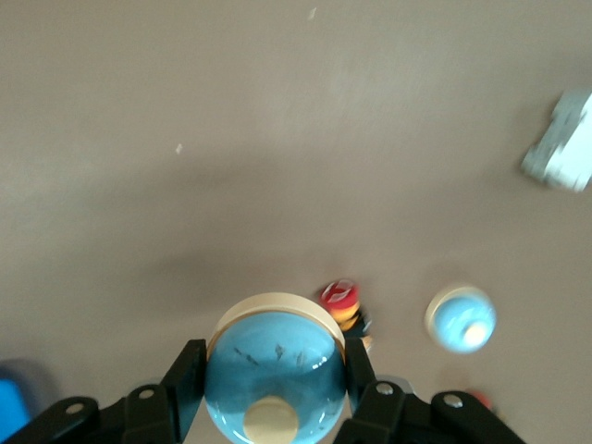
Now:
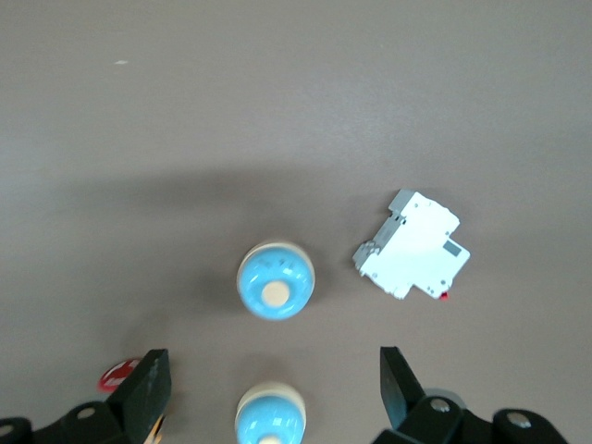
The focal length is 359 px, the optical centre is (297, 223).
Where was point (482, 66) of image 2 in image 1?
out of view
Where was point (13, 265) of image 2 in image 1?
[228, 213]
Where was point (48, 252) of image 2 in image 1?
[258, 198]
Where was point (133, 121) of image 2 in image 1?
[325, 68]
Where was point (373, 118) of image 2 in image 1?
[536, 34]
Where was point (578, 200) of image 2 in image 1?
out of view
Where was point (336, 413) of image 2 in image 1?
[509, 307]
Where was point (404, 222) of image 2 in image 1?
[582, 120]
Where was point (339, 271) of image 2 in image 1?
[509, 180]
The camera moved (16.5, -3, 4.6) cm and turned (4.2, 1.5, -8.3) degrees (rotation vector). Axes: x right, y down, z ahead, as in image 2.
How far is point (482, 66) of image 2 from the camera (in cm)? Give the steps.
Same point in image 1: out of view, so can't triangulate
Depth ~ 28.4 cm
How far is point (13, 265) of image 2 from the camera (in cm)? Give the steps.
Same point in image 1: (228, 213)
Lens distortion: small
Corrected for the turn = (228, 213) rotated by (-4.2, -1.5, 8.3) degrees = (219, 229)
Shift in x = 219 - 13 = 206 px
Pixels from centre = 219 - 297 = -78 px
Depth = (focal length * move right - pixels from centre * move ahead) / shift = (359 * 16.5 - (-78) * 4.6) / 206 = (5923.5 - (-358.8)) / 206 = 6282.3 / 206 = 30.5 cm
